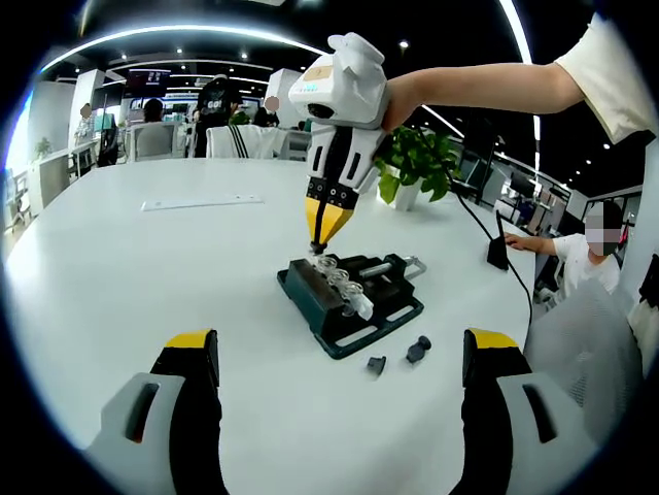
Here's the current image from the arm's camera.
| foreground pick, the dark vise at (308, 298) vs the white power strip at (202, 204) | dark vise |
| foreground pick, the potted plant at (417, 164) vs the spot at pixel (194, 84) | potted plant at (417, 164) |
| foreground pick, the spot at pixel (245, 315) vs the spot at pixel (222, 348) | spot at pixel (222, 348) |
